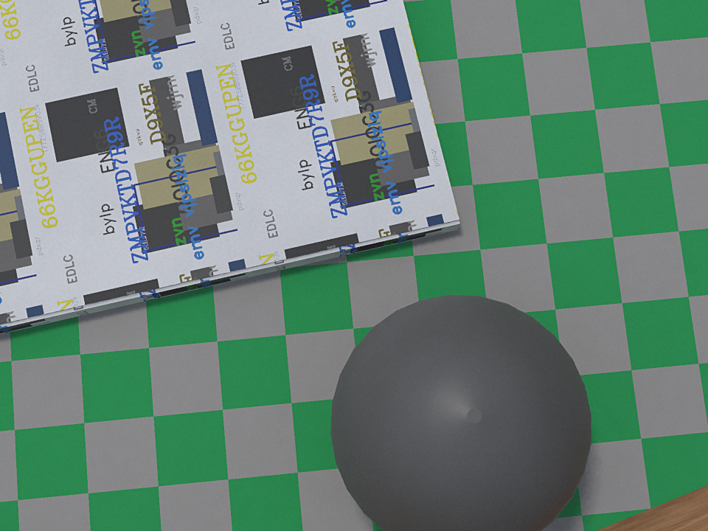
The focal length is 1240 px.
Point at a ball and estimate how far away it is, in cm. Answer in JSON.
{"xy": [461, 420], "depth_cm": 28.6}
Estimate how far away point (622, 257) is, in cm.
36.2
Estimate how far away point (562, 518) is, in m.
0.348
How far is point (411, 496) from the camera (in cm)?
29.1
